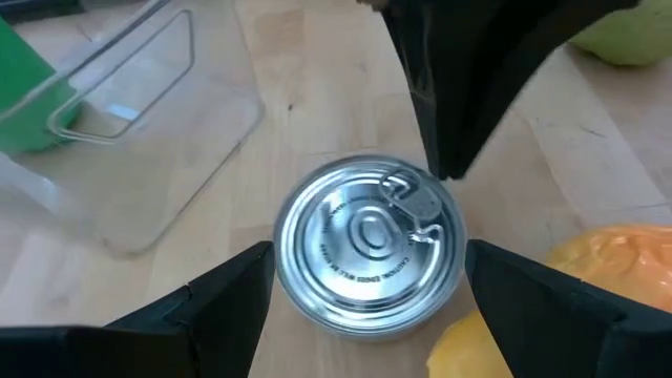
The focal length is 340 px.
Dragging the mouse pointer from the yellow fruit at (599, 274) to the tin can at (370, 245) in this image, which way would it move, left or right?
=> left
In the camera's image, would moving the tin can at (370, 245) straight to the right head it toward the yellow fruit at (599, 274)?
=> yes
